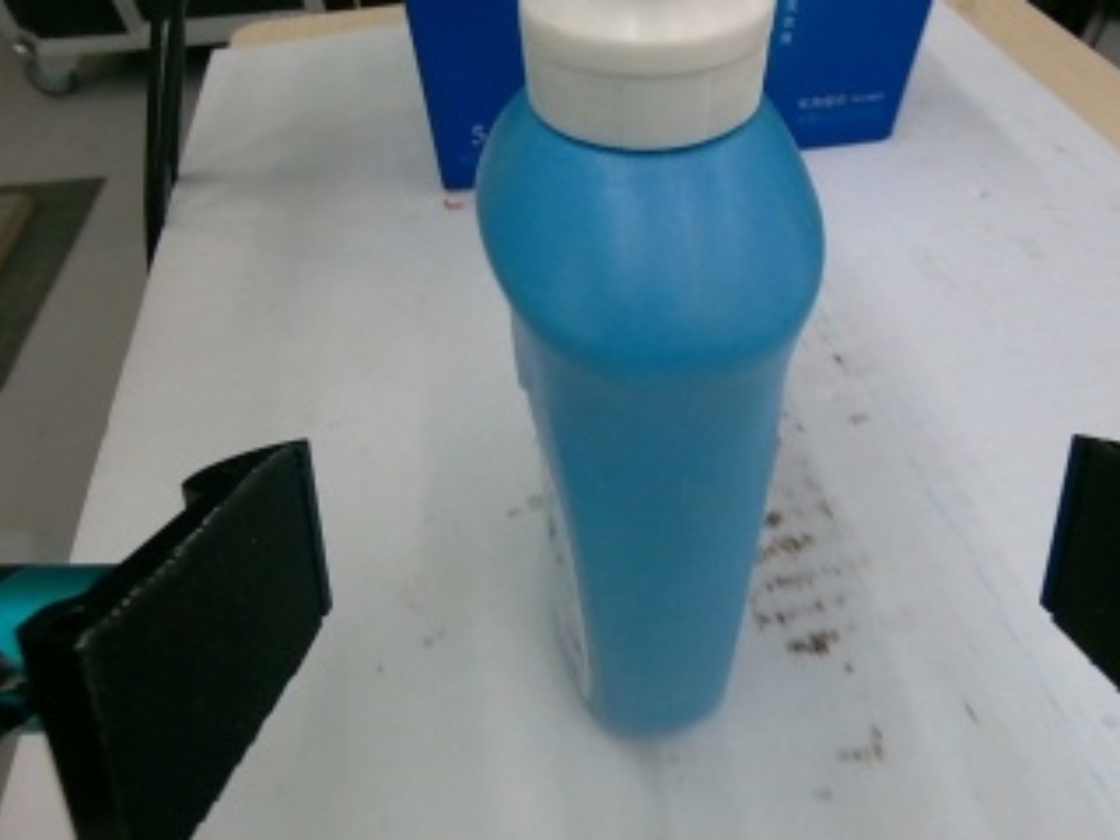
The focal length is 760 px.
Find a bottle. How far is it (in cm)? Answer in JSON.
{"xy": [649, 225], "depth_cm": 9.9}
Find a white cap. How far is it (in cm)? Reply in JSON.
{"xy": [645, 68], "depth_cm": 9.1}
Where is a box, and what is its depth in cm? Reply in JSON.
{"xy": [845, 43], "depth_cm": 36.9}
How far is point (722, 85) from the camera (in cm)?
9.5
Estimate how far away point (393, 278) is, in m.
0.35
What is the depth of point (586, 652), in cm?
18.8
